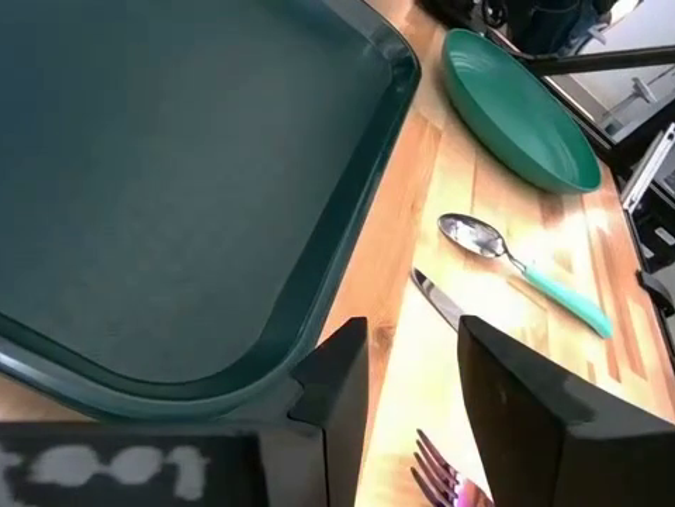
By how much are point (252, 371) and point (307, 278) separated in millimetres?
68

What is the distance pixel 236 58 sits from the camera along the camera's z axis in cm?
33.6

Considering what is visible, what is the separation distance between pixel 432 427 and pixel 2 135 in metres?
0.247

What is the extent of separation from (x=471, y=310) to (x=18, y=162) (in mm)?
270

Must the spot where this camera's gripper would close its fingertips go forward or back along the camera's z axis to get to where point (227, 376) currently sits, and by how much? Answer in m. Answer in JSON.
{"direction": "forward", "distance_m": 0.087}

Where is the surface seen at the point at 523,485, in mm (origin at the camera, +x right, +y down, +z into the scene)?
(30, 37, 69)

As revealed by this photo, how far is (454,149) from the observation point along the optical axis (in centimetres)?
45.1

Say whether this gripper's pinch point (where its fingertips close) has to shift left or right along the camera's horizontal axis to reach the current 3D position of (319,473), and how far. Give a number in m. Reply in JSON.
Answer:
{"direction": "left", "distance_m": 0.022}

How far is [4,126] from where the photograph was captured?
0.700 feet

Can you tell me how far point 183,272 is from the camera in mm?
218

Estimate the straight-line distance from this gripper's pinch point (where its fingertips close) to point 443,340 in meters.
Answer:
0.189

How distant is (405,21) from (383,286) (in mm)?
440

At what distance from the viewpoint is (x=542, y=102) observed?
612 mm

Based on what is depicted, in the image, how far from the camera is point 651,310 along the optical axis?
0.492 meters

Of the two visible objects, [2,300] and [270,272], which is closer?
[2,300]

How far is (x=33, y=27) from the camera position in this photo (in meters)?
0.253

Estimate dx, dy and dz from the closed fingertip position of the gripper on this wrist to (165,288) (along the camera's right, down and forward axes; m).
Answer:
(-0.096, -0.005, 0.101)

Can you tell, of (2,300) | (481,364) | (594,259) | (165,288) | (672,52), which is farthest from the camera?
(672,52)

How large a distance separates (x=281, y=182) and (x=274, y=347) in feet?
0.381

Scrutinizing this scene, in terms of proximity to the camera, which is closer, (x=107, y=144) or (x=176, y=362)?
(x=176, y=362)

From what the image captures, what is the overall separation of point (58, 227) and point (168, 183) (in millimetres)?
57

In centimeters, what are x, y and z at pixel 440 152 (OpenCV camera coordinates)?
(9.9, -9.6, 42.9)

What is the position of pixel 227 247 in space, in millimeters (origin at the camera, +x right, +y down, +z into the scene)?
(-56, -3, 238)

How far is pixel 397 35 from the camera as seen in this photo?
1.480 ft

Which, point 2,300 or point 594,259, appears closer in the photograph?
point 2,300

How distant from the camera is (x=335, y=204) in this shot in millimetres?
299

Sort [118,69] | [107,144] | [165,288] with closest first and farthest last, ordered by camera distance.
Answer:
[165,288], [107,144], [118,69]
